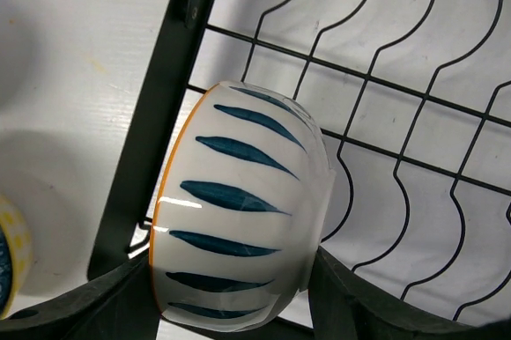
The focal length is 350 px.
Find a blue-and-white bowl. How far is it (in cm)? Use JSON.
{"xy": [244, 195], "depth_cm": 10.6}
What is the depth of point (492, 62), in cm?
21.0
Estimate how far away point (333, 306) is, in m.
0.10
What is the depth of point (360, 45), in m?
0.22
